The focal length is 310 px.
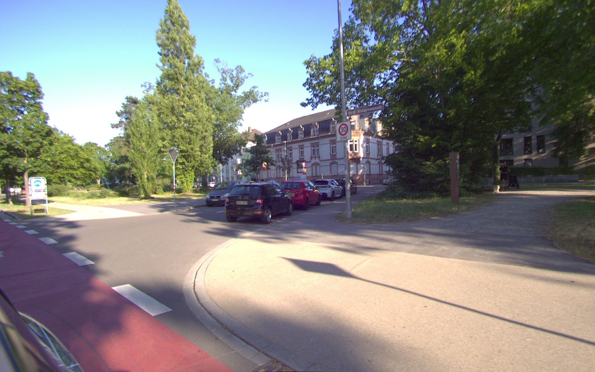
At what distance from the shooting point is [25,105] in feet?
73.4

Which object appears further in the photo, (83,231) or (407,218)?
(83,231)

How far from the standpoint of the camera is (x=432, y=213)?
30.0 ft

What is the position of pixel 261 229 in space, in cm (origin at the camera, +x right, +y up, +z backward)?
(-96, -133, -956)

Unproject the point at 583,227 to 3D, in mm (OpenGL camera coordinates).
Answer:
(5720, -810, -6078)

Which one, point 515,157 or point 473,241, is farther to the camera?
point 515,157

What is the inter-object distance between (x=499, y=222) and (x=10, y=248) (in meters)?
11.4

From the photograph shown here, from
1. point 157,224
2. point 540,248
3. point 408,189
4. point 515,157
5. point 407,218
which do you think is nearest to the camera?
point 540,248

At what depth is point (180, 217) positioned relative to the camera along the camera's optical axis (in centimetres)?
1304

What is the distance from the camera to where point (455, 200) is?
473 inches

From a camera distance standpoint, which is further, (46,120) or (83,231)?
(46,120)

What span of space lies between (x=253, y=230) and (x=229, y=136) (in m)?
41.6

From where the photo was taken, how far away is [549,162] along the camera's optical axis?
39552 millimetres

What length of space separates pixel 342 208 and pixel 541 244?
8.65m

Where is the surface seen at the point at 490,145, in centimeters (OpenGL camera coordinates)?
(1003, 194, -1574)

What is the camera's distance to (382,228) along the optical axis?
25.7ft

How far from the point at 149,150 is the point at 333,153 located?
35972 millimetres

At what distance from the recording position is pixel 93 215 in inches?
630

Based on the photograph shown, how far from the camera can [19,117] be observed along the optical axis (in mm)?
22764

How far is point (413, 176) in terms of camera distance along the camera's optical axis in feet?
55.1

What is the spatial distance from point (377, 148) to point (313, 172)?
13447 mm

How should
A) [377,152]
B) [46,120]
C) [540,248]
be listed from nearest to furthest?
1. [540,248]
2. [46,120]
3. [377,152]

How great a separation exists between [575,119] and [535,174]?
21.8 ft
